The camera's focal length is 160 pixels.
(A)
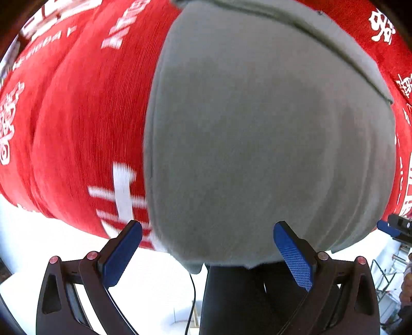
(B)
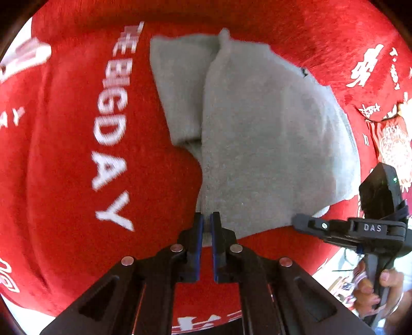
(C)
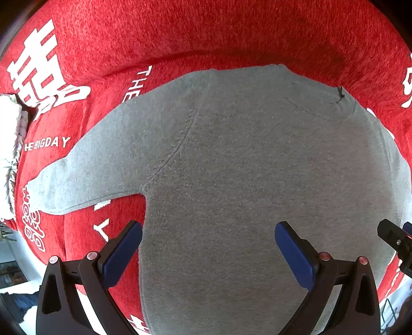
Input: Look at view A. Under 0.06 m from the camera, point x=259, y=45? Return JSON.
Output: {"result": false}
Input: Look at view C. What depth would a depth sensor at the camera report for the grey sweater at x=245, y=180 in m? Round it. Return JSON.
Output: {"result_m": 0.15}
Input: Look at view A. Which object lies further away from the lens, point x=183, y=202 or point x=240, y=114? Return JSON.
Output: {"result": "point x=183, y=202"}
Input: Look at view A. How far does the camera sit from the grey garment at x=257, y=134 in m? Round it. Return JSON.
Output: {"result_m": 0.12}
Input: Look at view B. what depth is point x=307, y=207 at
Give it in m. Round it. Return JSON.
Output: {"result_m": 0.17}
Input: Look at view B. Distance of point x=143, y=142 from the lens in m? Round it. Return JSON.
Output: {"result_m": 0.12}
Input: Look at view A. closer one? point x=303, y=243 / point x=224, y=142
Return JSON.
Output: {"result": "point x=303, y=243"}
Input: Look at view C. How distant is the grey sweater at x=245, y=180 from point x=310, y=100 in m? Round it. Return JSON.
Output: {"result_m": 0.15}
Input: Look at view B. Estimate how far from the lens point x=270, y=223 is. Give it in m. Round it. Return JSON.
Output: {"result_m": 0.15}
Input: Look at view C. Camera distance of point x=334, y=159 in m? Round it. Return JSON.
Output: {"result_m": 0.15}
